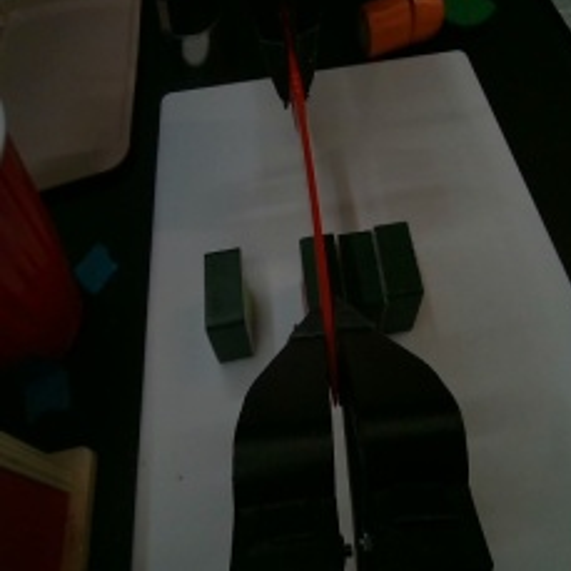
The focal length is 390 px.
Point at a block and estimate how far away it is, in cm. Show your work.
Location: (228, 305)
Edges: (205, 304), (248, 304)
Span in the image = 248 - 205 = 43 px
Real span: about 2.3 cm
Distance from the camera = focal length * real span / span in the image = 390 * 2.3 / 43 = 20.9 cm
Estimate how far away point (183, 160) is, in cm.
29.7
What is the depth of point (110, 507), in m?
0.196
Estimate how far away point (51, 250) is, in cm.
21.7
